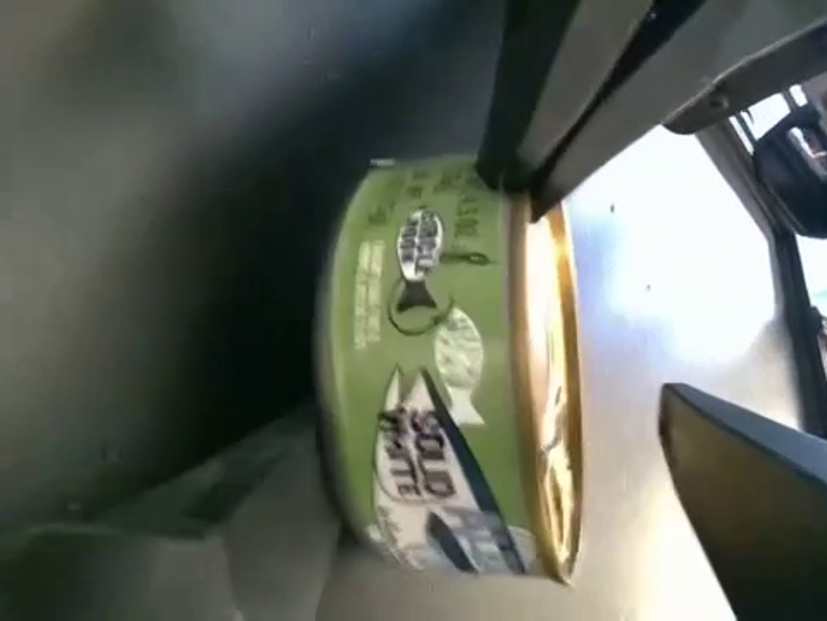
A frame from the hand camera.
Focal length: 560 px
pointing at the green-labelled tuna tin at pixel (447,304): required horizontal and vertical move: Left 1.3 centimeters / up 2.7 centimeters.
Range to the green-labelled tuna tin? Approx. 8.4 centimeters.
